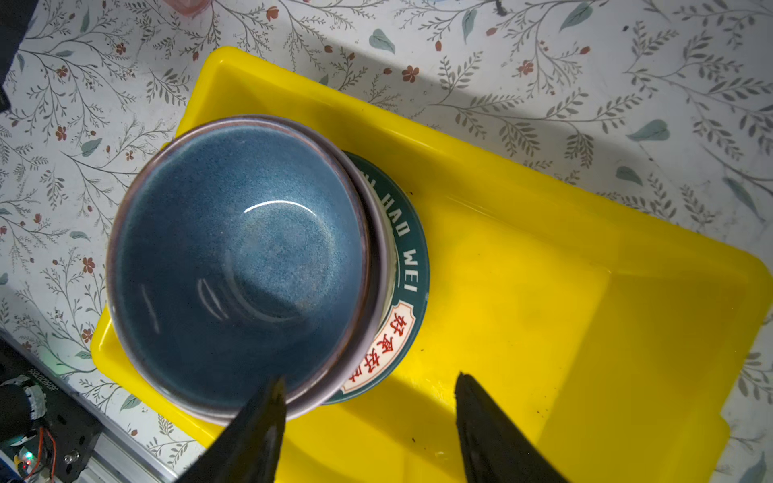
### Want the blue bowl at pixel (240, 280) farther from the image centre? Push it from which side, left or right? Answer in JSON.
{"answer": "right"}

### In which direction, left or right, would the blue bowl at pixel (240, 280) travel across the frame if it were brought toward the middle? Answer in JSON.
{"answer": "right"}

